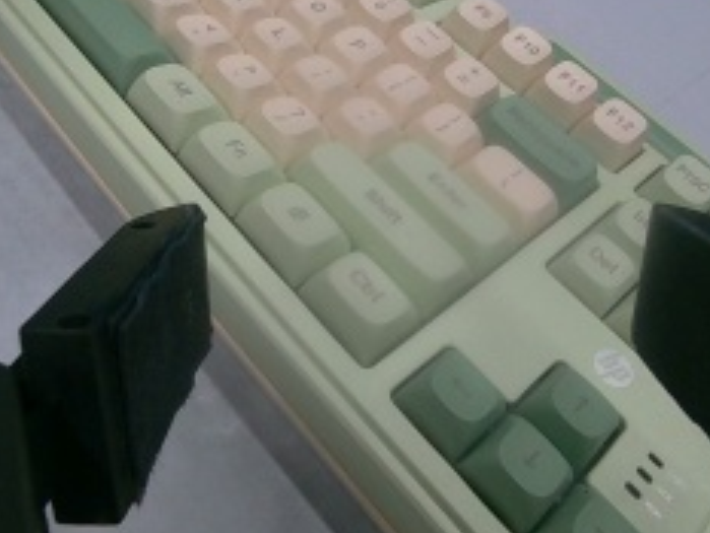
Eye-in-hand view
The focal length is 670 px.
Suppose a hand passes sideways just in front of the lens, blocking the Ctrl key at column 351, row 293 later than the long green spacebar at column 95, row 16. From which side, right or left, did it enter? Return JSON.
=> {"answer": "left"}
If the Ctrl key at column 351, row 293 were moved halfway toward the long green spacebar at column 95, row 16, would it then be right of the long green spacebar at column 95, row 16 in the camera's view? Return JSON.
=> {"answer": "yes"}
